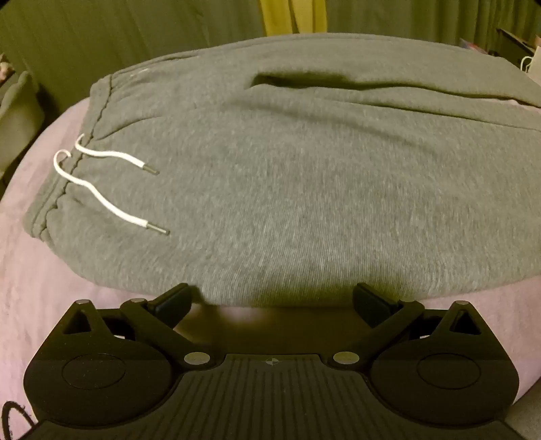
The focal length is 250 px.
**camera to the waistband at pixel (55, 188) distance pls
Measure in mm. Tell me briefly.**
Somewhere near 228 mm.

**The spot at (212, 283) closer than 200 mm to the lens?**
Yep.

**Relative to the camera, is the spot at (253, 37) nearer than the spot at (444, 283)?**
Nope.

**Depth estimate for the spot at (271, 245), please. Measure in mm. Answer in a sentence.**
I'd estimate 169 mm.

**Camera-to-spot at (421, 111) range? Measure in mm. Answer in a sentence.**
Its depth is about 226 mm.

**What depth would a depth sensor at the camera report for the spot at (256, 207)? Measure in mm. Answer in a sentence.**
I'd say 184 mm.

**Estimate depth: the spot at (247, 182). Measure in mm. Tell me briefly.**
Maybe 195 mm.

